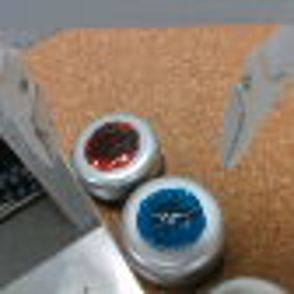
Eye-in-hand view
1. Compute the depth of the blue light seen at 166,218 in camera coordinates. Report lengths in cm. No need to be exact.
It's 22 cm away.
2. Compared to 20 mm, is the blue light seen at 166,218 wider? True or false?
True.
